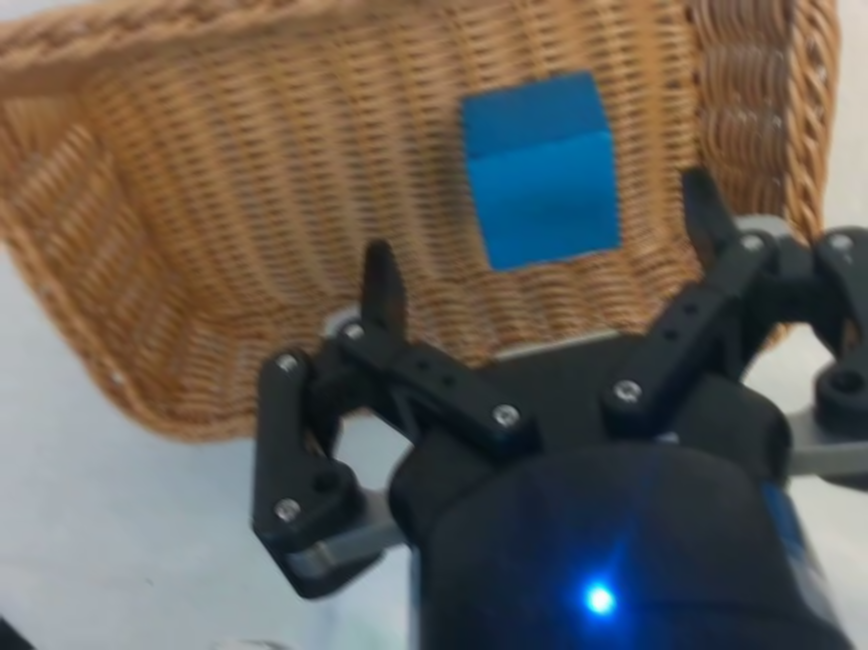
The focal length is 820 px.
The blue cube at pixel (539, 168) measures five centimetres across.
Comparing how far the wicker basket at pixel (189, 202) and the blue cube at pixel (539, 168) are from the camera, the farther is the wicker basket.
